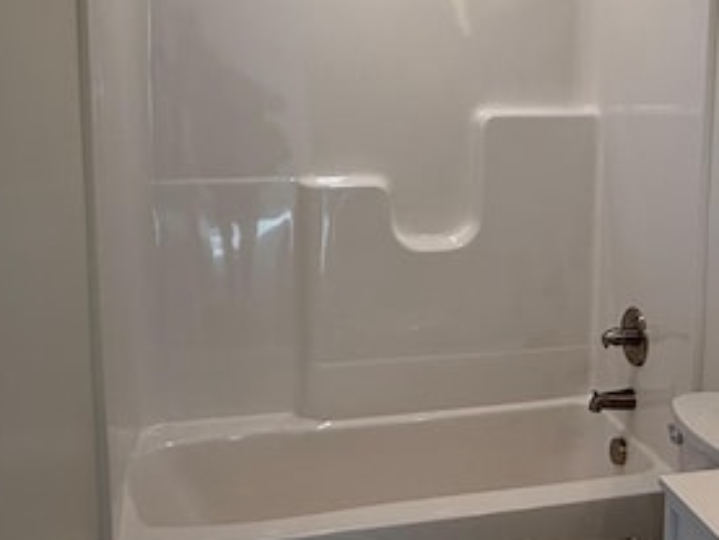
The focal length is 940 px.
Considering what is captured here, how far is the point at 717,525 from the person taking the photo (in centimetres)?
154

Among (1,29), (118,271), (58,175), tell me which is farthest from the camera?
(118,271)

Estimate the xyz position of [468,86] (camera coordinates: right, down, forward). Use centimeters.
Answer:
(37, -62, 312)

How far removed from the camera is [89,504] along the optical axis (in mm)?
2307

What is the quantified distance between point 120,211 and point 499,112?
48.7 inches

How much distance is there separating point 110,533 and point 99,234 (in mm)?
725

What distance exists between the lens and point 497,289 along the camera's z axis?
3.25 m

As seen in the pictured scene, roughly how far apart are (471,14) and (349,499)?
164 cm

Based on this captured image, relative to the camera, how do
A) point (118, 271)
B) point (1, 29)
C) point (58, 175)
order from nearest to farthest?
point (1, 29) → point (58, 175) → point (118, 271)

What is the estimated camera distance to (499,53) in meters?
3.10

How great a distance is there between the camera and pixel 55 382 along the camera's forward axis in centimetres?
194

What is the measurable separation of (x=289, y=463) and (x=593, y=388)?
1.08 metres

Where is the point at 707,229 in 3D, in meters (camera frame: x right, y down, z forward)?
(0.95, -0.11, 2.49)

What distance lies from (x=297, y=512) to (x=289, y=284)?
2.36ft

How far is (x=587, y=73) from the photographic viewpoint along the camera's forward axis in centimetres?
314

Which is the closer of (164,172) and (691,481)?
(691,481)

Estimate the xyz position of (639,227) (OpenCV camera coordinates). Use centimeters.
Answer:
(89, -13, 290)

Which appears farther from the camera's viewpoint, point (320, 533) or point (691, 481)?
point (320, 533)

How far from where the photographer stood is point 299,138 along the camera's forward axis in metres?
3.08

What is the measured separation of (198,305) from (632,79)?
1.56 metres

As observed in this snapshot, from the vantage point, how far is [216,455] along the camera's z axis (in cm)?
315

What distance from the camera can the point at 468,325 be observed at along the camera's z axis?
3.27m

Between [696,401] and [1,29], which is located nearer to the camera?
[1,29]
